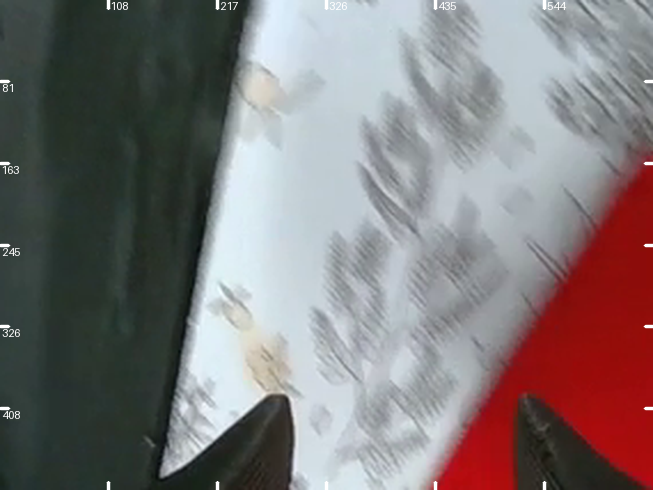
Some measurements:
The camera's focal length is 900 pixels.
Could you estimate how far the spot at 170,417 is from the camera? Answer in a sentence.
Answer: The range from the camera to the spot at 170,417 is 22.6 cm.
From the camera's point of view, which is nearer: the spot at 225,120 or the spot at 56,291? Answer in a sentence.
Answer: Looking at the spot at 225,120 and the spot at 56,291, the camera sits closer to the spot at 225,120.
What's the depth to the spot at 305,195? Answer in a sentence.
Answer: The spot at 305,195 has a depth from the camera of 19.2 cm.
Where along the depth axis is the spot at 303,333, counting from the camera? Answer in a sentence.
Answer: Along the camera's viewing axis, the spot at 303,333 is 20.2 cm out.
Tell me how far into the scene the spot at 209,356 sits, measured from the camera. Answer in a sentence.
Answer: The distance from the camera to the spot at 209,356 is 21.5 cm.
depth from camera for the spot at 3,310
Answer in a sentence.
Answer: Seen from the camera, the spot at 3,310 lies at a depth of 23.8 cm.
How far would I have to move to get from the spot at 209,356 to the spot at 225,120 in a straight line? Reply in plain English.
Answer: Straight-line distance, the spot at 209,356 to the spot at 225,120: 5.7 cm.
